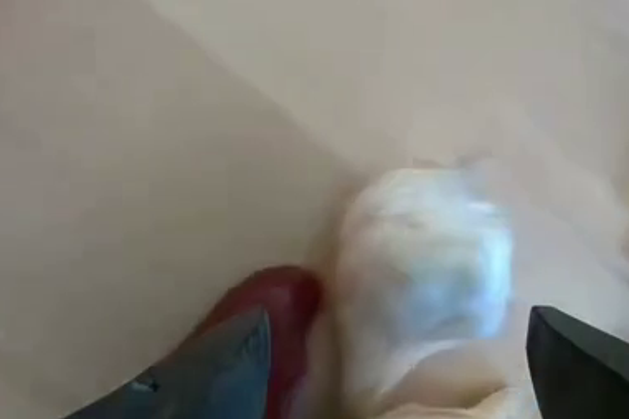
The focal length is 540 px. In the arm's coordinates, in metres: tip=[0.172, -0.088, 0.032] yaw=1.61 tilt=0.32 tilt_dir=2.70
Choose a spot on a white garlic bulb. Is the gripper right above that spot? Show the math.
White garlic bulb: at (423, 235)
Where the gripper would land: (398, 317)
Error right in the picture ~ 0.005 m
Error up in the picture ~ 0.018 m
Picture right, in the arm's axes = (cos(yaw), sin(yaw)) = (cos(1.61), sin(1.61)) = (-0.039, 0.999)
Picture up, in the arm's axes = (-sin(yaw), cos(yaw)) = (-0.999, -0.039)
Move = error right * picture right + error up * picture up = 0.005 * (-0.039, 0.999) + 0.018 * (-0.999, -0.039) = (-0.018, 0.004) m
New position = tip + move = (0.172, -0.088) + (-0.018, 0.004) = (0.154, -0.084) m
Distance to move = sqrt((-0.018)**2 + 0.004**2) = 0.018 m
Lined up (within 0.02 m)? 0.018 < 0.02, so yes
